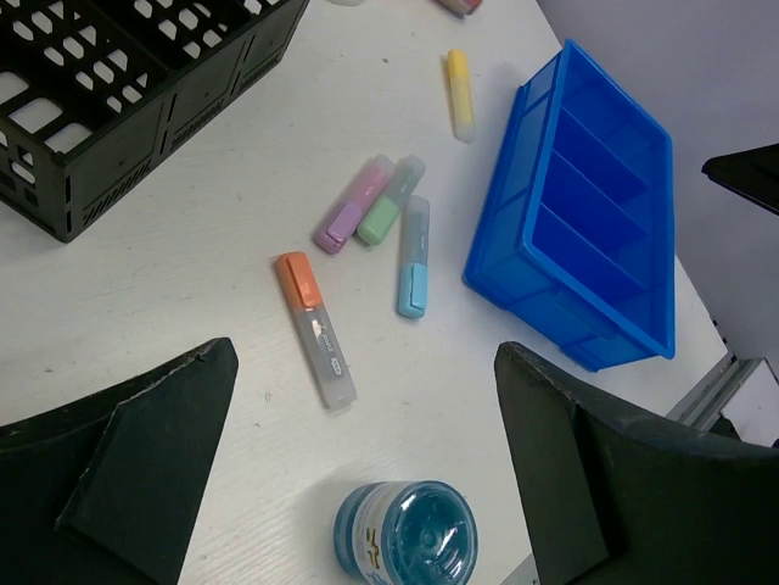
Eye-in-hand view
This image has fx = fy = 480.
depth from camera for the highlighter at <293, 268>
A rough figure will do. 14 in
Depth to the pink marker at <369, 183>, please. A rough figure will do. 16 in
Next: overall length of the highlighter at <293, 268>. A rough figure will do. 5 in
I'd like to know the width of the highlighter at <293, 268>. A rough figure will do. 1 in
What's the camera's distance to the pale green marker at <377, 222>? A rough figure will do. 16 in
